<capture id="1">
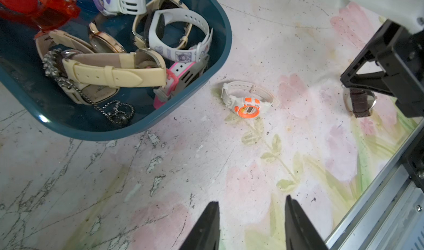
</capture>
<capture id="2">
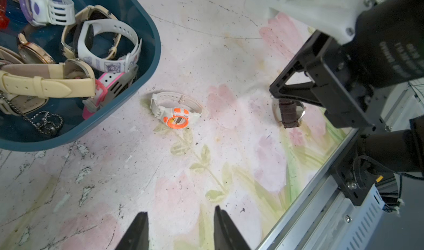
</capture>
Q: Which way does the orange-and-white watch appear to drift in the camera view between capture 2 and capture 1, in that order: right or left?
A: Right
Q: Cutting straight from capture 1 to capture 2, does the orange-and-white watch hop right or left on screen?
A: Left
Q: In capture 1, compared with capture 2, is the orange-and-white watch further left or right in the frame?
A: Right
